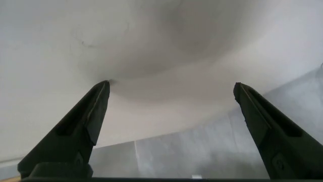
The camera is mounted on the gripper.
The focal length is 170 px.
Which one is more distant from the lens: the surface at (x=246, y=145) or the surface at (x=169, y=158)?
The surface at (x=169, y=158)
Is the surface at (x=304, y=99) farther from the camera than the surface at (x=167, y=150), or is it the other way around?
The surface at (x=167, y=150)
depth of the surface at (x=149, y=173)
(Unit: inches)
Approximately 35.1 inches
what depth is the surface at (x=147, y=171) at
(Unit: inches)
Approximately 35.3 inches
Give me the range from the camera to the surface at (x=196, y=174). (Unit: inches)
Approximately 28.7 inches
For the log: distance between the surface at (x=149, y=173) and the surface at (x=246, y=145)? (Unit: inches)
Approximately 21.0 inches
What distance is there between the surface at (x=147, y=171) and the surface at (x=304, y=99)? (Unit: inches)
Approximately 30.3 inches
